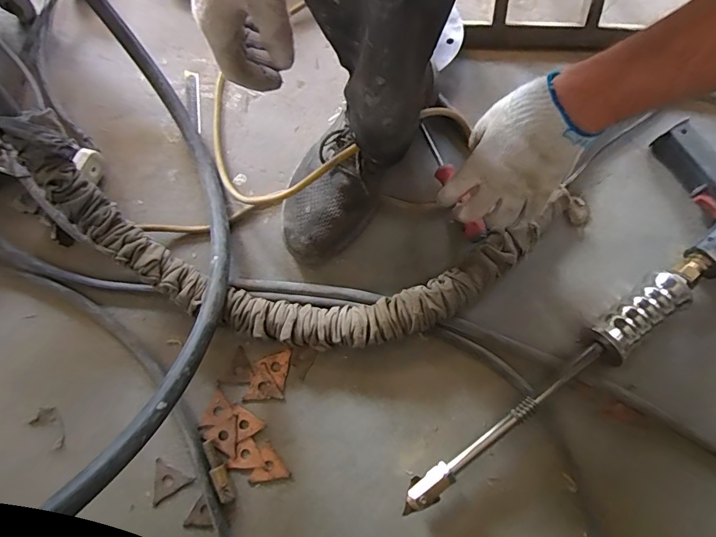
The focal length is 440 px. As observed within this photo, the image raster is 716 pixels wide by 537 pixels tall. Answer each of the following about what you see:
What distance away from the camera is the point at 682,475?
0.427m

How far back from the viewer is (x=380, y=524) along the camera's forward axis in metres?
0.431

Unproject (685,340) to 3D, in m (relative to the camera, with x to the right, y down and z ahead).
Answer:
(0.347, 0.077, 0.470)

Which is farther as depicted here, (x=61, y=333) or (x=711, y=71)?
(x=61, y=333)

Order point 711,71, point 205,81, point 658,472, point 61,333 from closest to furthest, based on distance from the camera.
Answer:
point 711,71 < point 658,472 < point 61,333 < point 205,81

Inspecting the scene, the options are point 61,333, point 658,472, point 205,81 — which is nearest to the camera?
point 658,472

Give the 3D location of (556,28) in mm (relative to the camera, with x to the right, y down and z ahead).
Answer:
(248, -299, 553)

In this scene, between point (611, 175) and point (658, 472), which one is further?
point (611, 175)

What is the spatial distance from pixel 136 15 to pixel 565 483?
0.765m

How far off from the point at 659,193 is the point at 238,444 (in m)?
0.544

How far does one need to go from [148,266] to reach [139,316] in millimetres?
75

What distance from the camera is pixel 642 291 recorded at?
456mm

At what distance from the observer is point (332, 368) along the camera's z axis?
0.471 metres

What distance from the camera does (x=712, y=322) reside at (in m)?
0.472

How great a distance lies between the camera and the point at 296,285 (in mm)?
490

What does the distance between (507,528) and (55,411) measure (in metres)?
0.470

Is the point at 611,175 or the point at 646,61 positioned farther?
the point at 611,175

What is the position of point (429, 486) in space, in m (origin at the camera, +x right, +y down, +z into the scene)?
(0.066, 0.201, 0.408)

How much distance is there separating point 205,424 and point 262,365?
3.21 inches

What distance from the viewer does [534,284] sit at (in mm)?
497

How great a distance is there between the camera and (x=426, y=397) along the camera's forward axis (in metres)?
0.461

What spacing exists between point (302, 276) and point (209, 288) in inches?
4.04

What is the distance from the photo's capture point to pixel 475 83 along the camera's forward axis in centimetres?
56.6
